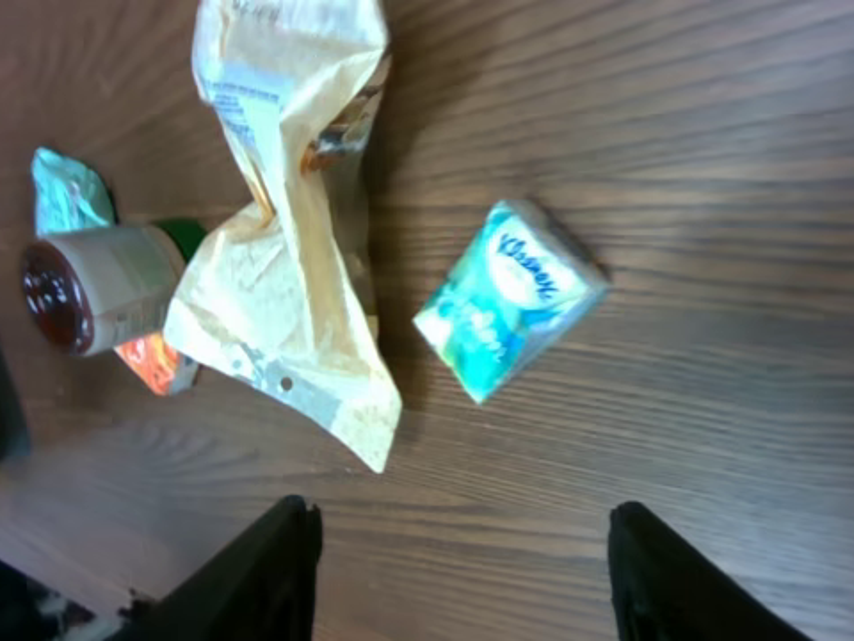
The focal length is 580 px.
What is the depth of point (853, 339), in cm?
19.8
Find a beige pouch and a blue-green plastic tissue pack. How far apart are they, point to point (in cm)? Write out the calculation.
Beige pouch: at (271, 319), depth ≈ 29.7 cm
Blue-green plastic tissue pack: at (523, 285), depth ≈ 22.2 cm
Gap across the image ≈ 12.4 cm
Depth gap = 29.7 − 22.2 = 7.5 cm
Total distance = √(gap across the image² + depth gap²) = √(12.4² + 7.5²) = 14.5 cm
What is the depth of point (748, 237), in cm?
20.6
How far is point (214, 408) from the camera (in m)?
0.407
